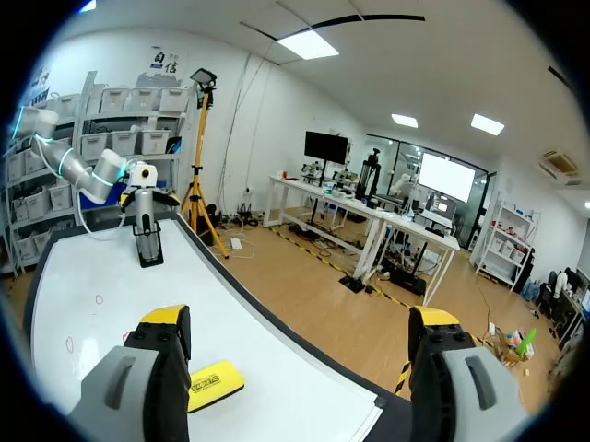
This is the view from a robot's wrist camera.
[request] For the spot at (206, 258) and the spot at (405, 170), which is farther from the camera?
[reply] spot at (405, 170)
[request] From the spot at (405, 170), how far is the spot at (316, 359) in inches?
[reply] 228.7
[request] Figure out the depth difference between the spot at (392, 319) and the closer spot at (159, 217)
Answer in inches.
[reply] 30.3
